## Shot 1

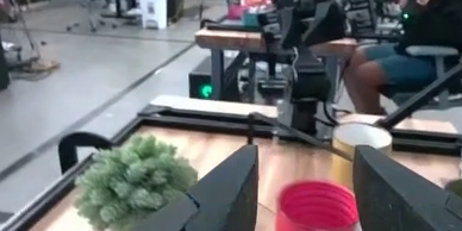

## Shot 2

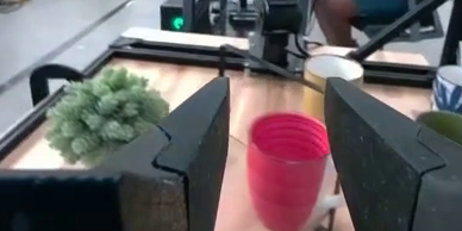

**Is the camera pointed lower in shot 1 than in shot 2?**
No

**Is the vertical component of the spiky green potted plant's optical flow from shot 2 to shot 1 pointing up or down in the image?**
Down

